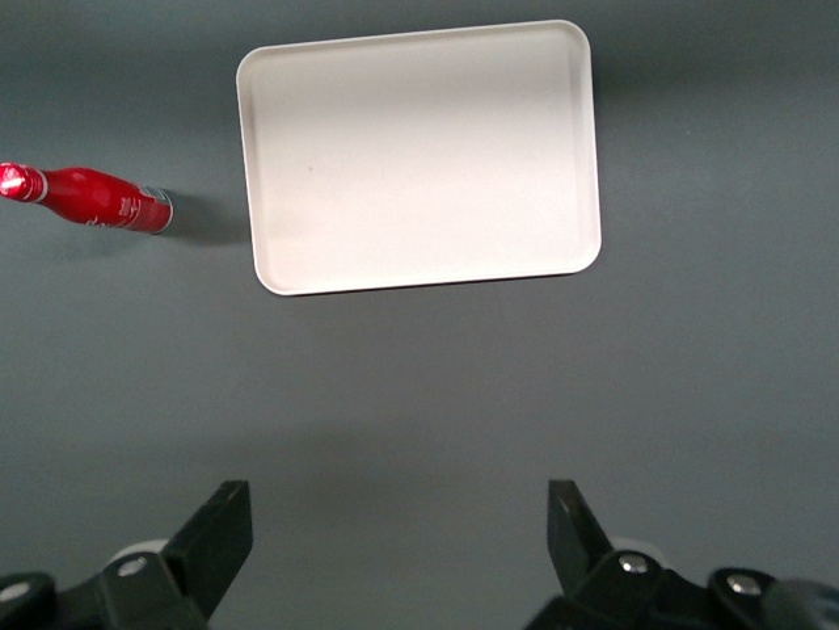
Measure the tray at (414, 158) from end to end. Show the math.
Actual size ≈ 38.2 cm
Edges: (245, 171), (594, 144)
Size in pixels = √((594 - 245)² + (171 - 144)²) = 350 px
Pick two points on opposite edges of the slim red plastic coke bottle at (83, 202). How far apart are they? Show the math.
Actual size ≈ 4.8 cm
Edges: (79, 222), (90, 170)
Size in pixels = √((90 - 79)² + (222 - 170)²) = 53 px
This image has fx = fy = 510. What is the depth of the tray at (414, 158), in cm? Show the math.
Distance = focal length × actual size / size in pixels = 510 × 38.2 / 350 = 55.7 cm
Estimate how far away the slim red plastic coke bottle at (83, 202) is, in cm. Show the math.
Distance = focal length × actual size / size in pixels = 510 × 4.8 / 53 = 46.2 cm
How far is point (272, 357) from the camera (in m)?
0.569
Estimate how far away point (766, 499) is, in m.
0.564
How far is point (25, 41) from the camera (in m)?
0.553
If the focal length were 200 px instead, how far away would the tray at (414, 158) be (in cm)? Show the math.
Distance = focal length × actual size / size in pixels = 200 × 38.2 / 350 = 21.8 cm
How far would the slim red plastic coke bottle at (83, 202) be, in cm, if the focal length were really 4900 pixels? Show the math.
Distance = focal length × actual size / size in pixels = 4900 × 4.8 / 53 = 443.8 cm
